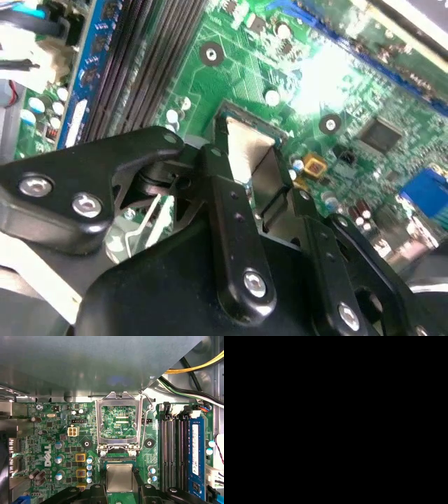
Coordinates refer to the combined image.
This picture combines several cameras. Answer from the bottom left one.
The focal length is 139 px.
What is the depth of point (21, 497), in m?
0.158
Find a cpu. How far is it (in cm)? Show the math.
Pixel: (119, 477)
Edge pixels: (119, 464), (119, 491)
Apparent size = 491 - 464 = 27 px
Actual size ~ 3.2 cm
Depth = focal length * actual size / apparent size = 139 * 3.2 / 27 = 16.5 cm
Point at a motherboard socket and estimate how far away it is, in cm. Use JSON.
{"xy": [119, 459], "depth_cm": 15.8}
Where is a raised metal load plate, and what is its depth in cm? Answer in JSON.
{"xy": [119, 424], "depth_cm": 16.7}
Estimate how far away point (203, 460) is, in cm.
13.6
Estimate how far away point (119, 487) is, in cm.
15.5
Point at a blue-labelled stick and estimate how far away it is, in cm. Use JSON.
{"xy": [196, 448], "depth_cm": 14.7}
